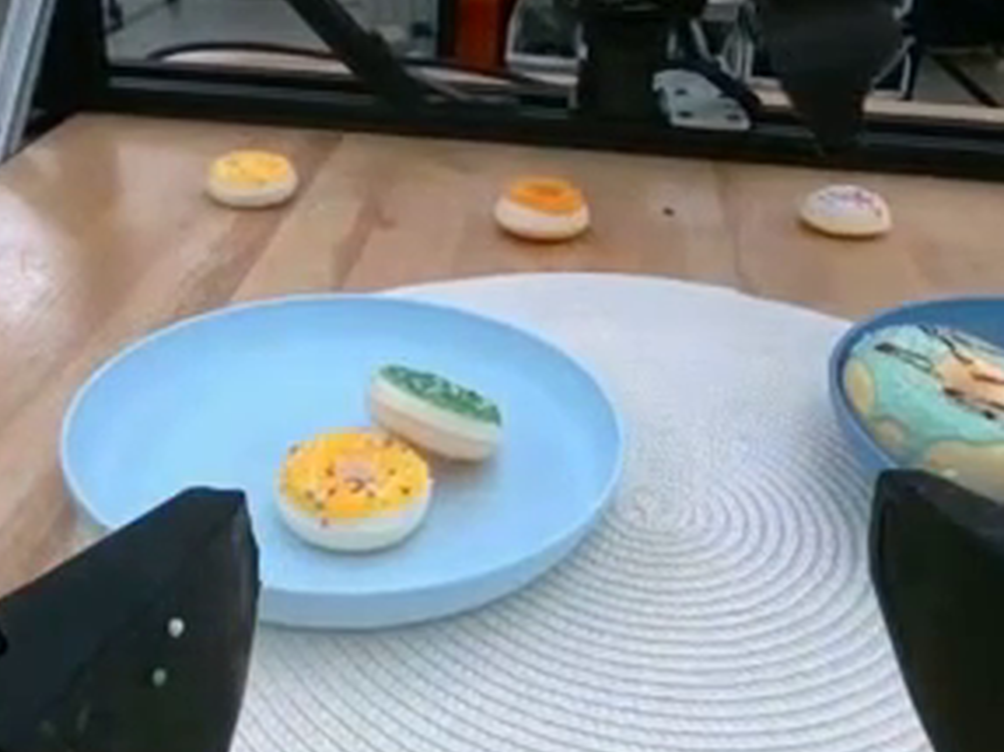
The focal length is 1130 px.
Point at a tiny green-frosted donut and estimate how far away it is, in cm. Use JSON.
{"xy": [963, 407], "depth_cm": 36.6}
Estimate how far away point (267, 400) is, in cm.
41.7
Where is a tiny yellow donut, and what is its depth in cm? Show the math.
Location: (250, 176)
Edge pixels: (208, 180), (295, 180)
Apparent size = 295 - 208 = 87 px
True size ≈ 4.9 cm
Depth = focal length × true size / apparent size = 1130 × 4.9 / 87 = 63.6 cm
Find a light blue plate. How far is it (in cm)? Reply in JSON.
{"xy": [187, 417], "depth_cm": 40.1}
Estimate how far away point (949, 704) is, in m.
0.092
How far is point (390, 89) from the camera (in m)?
0.735
